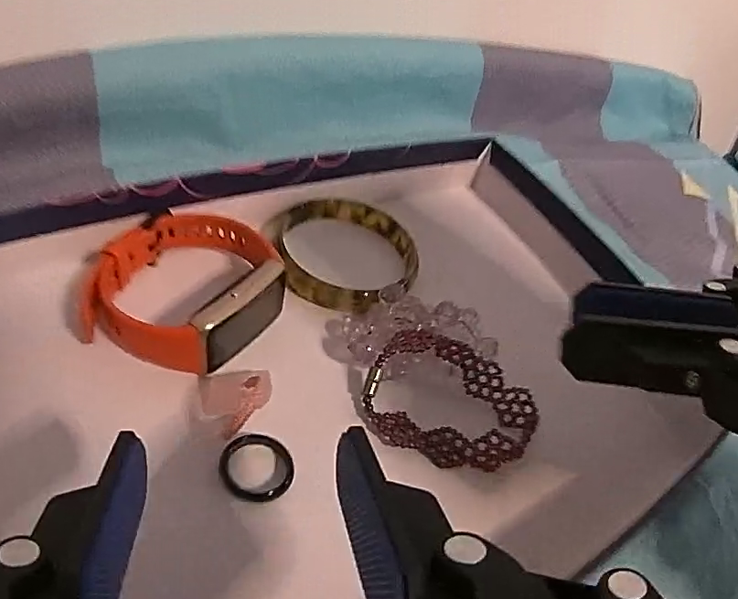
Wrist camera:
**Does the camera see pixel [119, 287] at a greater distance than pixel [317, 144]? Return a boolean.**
false

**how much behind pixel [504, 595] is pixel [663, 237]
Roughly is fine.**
approximately 10 inches

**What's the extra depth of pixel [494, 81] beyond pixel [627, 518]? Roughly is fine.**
approximately 8 inches

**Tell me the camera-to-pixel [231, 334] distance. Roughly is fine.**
approximately 7 inches

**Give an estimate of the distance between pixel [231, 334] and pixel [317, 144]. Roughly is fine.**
approximately 7 inches

